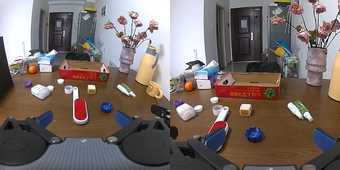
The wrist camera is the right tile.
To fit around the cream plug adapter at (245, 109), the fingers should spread 2 in.
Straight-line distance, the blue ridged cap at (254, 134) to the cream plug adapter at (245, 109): 5 in.
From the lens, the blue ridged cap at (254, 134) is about 17 in away.
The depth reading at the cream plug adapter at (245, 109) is 21 in.
